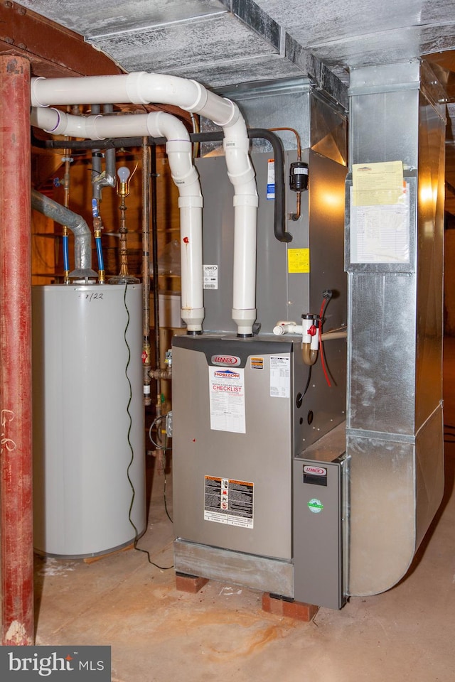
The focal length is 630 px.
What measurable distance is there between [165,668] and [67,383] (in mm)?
1352

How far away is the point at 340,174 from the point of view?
316 centimetres

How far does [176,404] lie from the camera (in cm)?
290

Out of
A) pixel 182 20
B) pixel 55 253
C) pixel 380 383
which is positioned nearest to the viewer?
pixel 182 20

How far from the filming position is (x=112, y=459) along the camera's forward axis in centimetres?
317

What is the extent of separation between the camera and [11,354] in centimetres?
232

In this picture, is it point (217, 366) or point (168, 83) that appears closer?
point (168, 83)

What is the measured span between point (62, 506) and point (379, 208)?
2.05 metres

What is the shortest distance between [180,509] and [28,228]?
56.6 inches

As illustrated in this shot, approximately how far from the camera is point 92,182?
3.51 m

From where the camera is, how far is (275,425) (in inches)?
104

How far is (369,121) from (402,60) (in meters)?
0.26

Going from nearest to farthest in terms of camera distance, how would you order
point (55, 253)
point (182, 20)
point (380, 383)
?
point (182, 20), point (380, 383), point (55, 253)

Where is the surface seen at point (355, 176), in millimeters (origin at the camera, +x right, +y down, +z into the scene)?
(515, -664, 2529)

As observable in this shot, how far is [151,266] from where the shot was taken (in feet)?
16.6

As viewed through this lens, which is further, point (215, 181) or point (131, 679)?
point (215, 181)

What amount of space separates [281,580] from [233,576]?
9.3 inches

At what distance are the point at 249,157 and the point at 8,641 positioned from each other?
7.36 ft

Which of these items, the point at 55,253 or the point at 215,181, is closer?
the point at 215,181

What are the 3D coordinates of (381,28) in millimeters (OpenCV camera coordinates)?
(551, -1118, 2242)

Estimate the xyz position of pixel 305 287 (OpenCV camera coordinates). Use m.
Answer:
(0.35, -0.24, 2.81)

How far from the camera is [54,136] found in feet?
11.8

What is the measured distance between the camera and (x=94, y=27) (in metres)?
2.30
